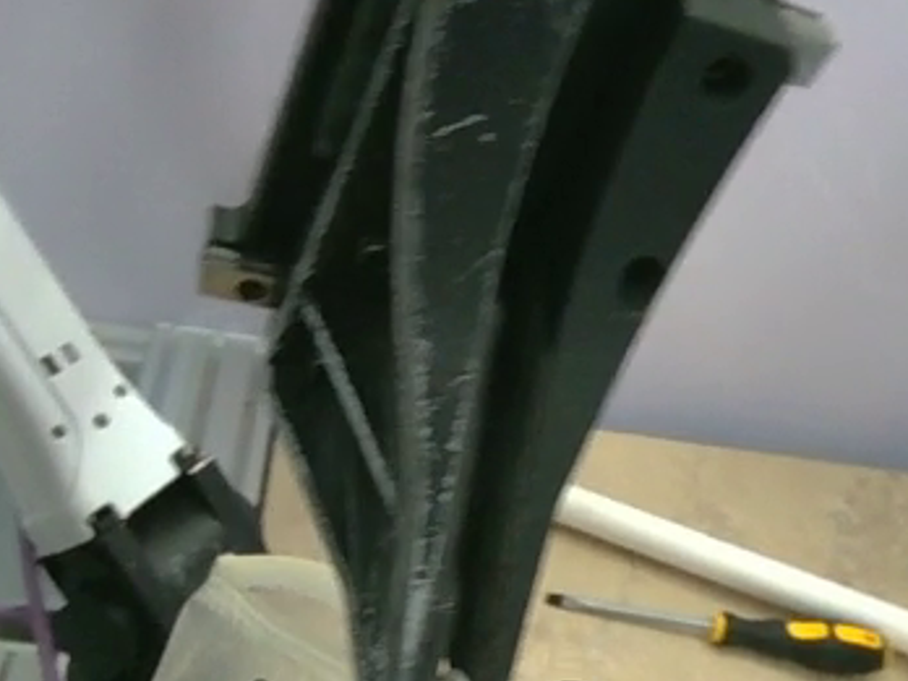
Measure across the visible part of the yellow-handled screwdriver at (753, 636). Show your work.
Physical span ≈ 18.7 cm
Endpoints: (563, 609), (885, 656)
Span in pixels = √((885 − 563)² + (656 − 609)²) = 325 px
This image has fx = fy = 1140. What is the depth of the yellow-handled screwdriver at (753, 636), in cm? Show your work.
Distance = focal length × physical span / span in pixels = 1140 × 18.7 / 325 = 65.6 cm
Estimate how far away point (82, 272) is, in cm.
75.7
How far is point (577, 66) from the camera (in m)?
0.171
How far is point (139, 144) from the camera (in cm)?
69.0
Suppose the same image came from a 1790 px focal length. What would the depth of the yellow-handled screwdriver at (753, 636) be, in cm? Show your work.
Distance = focal length × physical span / span in pixels = 1790 × 18.7 / 325 = 103.0 cm
